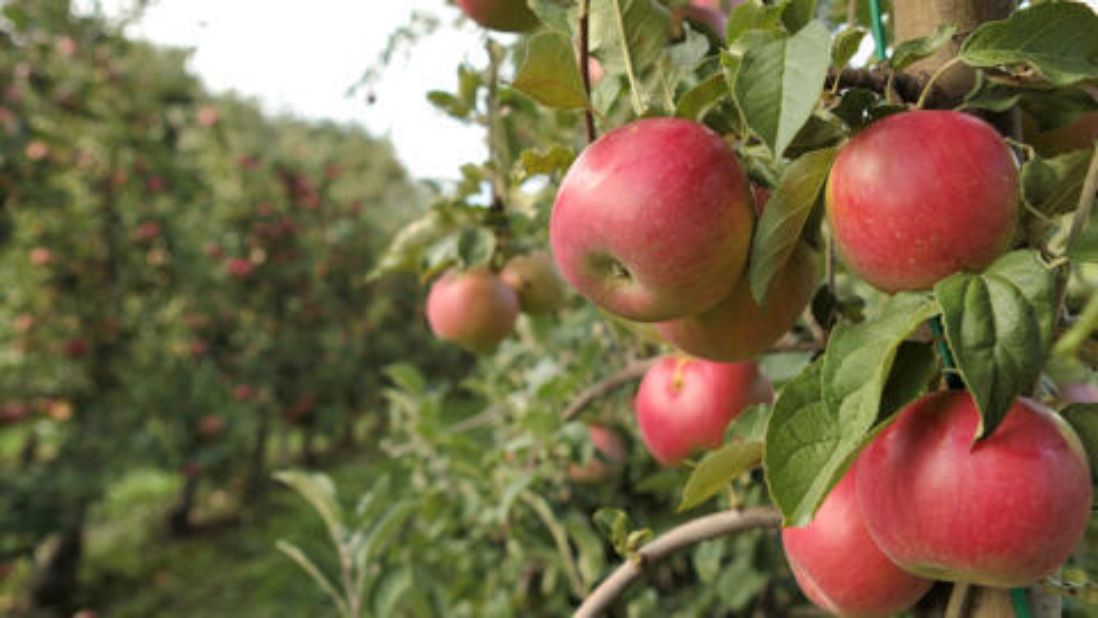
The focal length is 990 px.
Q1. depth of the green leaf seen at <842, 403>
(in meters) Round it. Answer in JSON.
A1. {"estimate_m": 0.34}

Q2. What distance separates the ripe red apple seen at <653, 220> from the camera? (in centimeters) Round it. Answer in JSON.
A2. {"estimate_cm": 38}

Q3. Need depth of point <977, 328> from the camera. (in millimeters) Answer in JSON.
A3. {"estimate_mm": 309}

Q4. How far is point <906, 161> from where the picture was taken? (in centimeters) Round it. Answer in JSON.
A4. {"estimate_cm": 35}

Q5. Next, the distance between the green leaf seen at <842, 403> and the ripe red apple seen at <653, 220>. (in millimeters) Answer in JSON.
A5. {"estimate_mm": 98}

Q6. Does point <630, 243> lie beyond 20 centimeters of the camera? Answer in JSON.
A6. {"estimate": true}

